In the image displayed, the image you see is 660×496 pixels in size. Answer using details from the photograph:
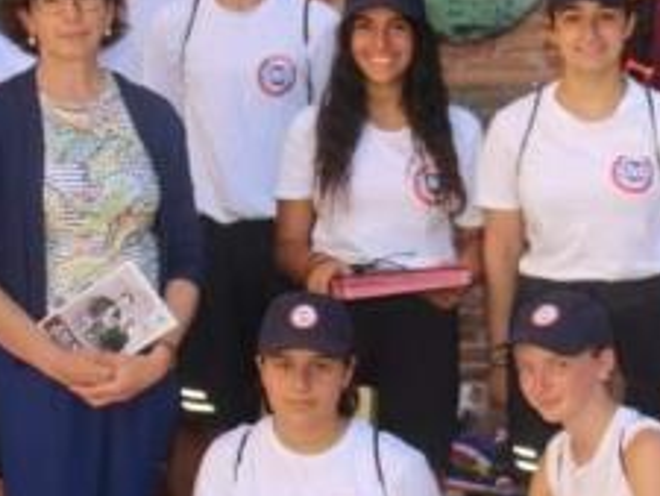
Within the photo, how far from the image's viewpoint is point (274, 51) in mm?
5180

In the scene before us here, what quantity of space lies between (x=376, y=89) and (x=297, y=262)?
0.47 metres

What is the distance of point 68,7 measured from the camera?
4.09 m

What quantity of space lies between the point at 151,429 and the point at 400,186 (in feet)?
3.01

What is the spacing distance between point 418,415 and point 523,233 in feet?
1.76

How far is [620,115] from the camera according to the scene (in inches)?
176

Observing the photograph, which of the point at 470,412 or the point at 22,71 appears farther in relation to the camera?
the point at 470,412

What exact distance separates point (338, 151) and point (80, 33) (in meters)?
0.84

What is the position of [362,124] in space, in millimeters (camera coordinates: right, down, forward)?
(77, -294, 4766)

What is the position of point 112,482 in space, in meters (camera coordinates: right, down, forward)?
(-0.46, 0.49, 4.19)

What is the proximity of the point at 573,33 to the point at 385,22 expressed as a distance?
49 cm

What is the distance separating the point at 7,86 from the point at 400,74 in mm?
1047

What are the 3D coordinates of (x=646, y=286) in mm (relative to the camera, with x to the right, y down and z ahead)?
(712, 86, 4472)

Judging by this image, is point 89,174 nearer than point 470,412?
Yes

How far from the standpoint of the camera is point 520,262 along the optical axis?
4.57 m

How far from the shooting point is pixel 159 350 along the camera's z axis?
414 centimetres

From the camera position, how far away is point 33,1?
414cm

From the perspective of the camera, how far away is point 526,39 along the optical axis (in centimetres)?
761

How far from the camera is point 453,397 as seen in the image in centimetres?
487

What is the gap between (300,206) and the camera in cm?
485
